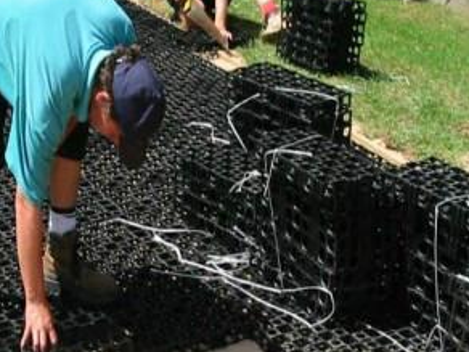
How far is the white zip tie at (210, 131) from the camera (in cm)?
571.9
